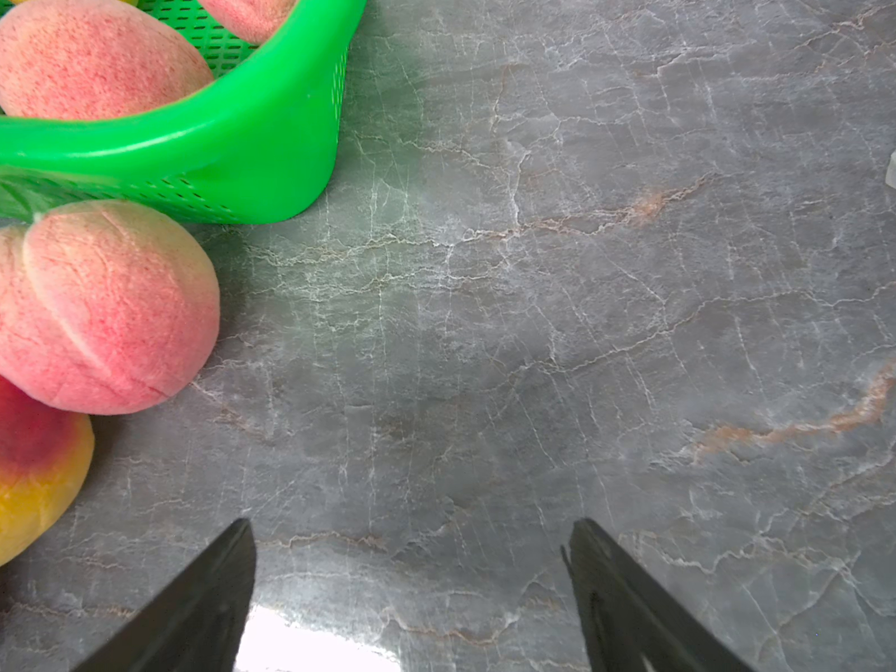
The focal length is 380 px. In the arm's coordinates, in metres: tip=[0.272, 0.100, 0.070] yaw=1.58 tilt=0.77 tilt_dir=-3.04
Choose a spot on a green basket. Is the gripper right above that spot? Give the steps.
Green basket: at (170, 152)
Where the gripper would land: (420, 509)
Offset right in the picture ≈ -0.056 m
Offset up in the picture ≈ 0.086 m
Picture right, in the arm's axes = (cos(yaw), sin(yaw)) = (cos(1.58), sin(1.58)) = (-0.009, 1.000)
Picture up, in the arm's axes = (-sin(yaw), cos(yaw)) = (-1.000, -0.009)
Move = offset right × picture right + offset up × picture up = -0.056 × (-0.009, 1.000) + 0.086 × (-1.000, -0.009) = (-0.085, -0.057) m
Goal = tip + move = (0.272, 0.100) + (-0.085, -0.057) = (0.187, 0.043) m
Distance to move = √((-0.085)² + (-0.057)²) = 0.102 m
Lined up (within 0.02 m)? 0.102 ≥ 0.02, so no
